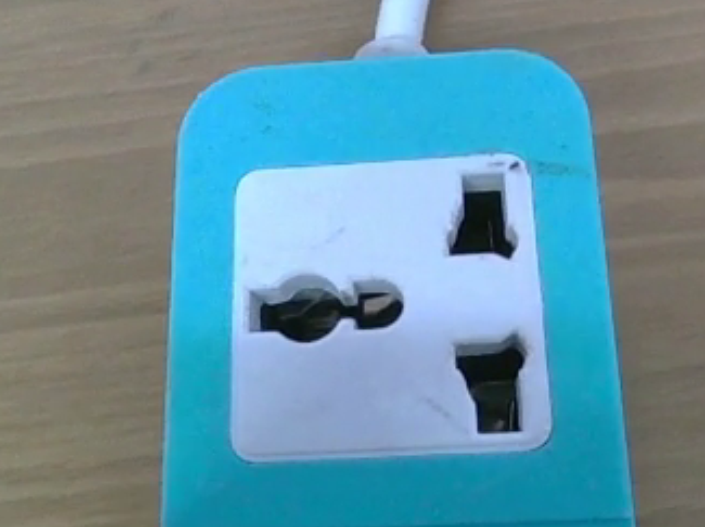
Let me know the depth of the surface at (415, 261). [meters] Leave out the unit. 0.092
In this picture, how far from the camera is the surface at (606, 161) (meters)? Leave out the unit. 0.130
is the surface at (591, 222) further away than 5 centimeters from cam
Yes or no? yes
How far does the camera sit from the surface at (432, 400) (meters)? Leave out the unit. 0.087
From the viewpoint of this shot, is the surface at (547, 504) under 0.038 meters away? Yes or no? no
